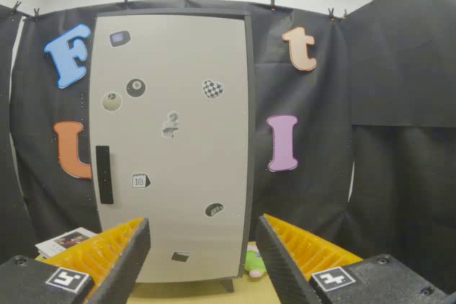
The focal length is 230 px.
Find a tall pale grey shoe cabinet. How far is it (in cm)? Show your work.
Position in the image: (172, 148)
Edge pixels: (90, 147), (248, 149)
Size in pixels = sqrt((248 - 90)^2 + (149 - 147)^2) = 158 px
Real size: about 36.8 cm
Depth = focal length * real size / size in pixels = 230 * 36.8 / 158 = 53.6 cm
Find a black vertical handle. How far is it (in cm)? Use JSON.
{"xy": [104, 174], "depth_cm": 49.5}
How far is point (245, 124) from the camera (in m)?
0.530
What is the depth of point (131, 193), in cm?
51.2
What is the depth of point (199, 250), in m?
0.532
